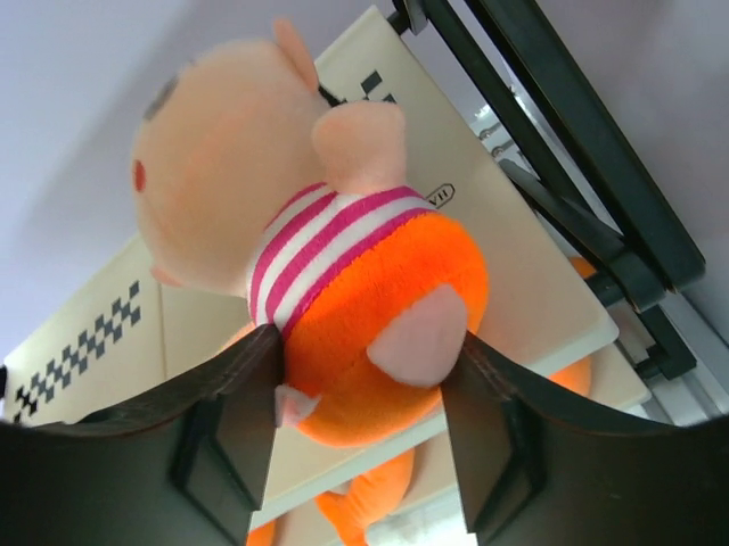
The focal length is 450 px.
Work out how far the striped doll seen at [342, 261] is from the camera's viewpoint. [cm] 12.3
